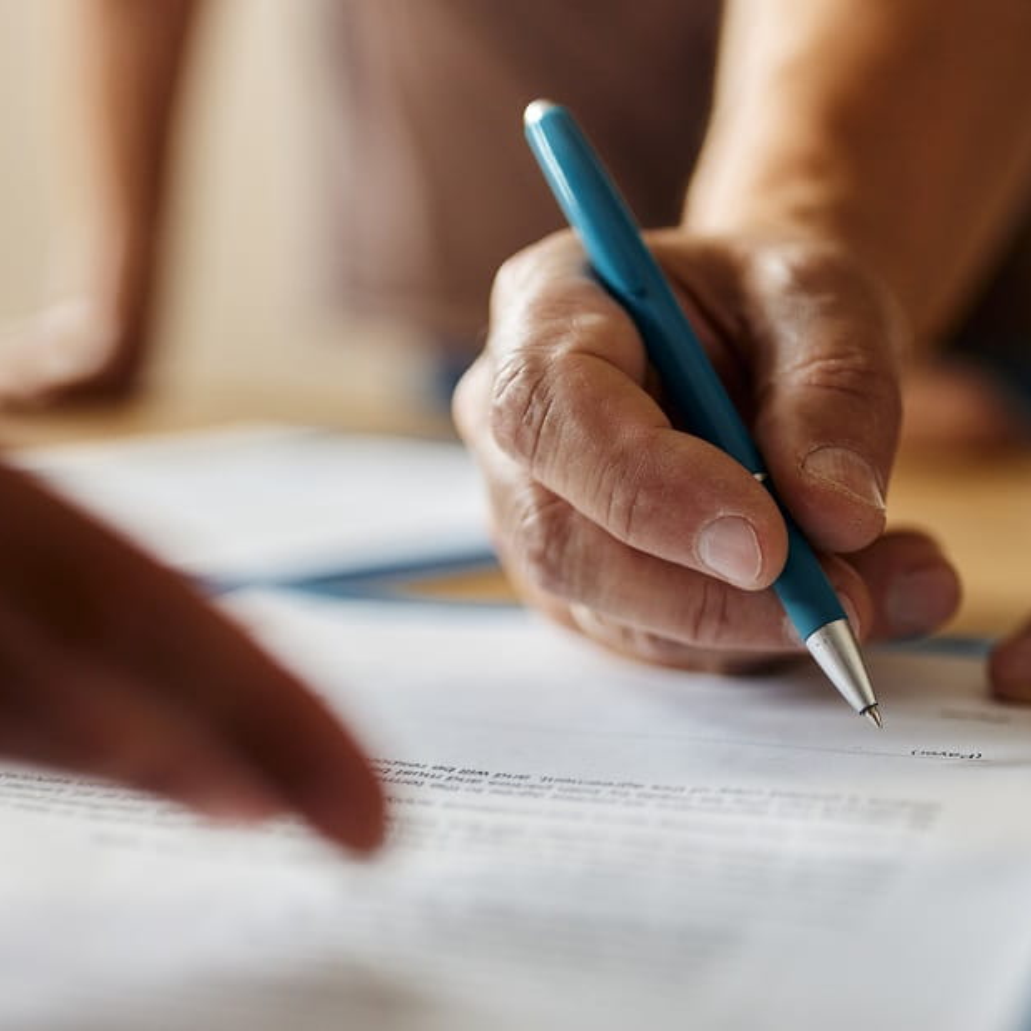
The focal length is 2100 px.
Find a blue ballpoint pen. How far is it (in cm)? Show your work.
Pixel: (687, 378)
Opposite edges: (534, 100), (883, 722)
Size in pixels = √((883 - 534)² + (722 - 100)²) = 713 px
True size ≈ 13.7 cm
Depth = focal length × true size / size in pixels = 2100 × 13.7 / 713 = 40.4 cm
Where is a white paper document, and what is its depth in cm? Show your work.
Pixel: (275, 499)
Opposite edges: (19, 461), (483, 508)
Size in pixels = √((483 - 19)² + (508 - 461)²) = 466 px
True size ≈ 13.6 cm
Depth = focal length × true size / size in pixels = 2100 × 13.6 / 466 = 61.3 cm
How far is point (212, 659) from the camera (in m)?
0.286
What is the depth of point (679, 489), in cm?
37.4
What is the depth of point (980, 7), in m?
0.516
